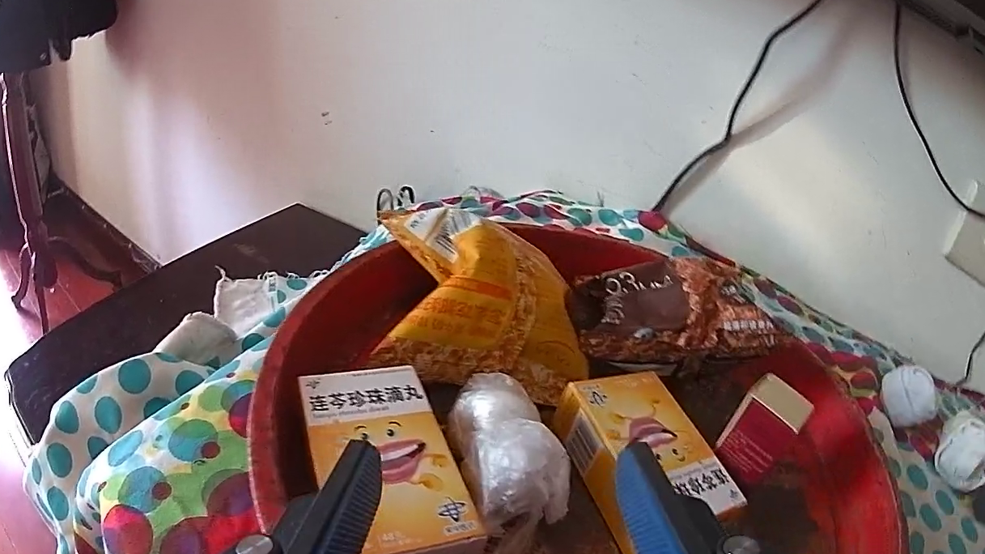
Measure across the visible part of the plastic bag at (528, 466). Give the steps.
Physical size ≈ 3.7 cm
Edges: (470, 490), (565, 452)
Size in pixels = √((565 − 470)² + (490 − 452)²) = 102 px
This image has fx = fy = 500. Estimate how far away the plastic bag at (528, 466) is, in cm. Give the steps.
Depth = focal length × physical size / size in pixels = 500 × 3.7 / 102 = 18.1 cm
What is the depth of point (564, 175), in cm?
50.5
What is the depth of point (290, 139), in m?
0.660
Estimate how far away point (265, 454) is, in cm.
14.9
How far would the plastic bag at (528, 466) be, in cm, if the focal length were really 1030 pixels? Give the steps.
Depth = focal length × physical size / size in pixels = 1030 × 3.7 / 102 = 37.4 cm
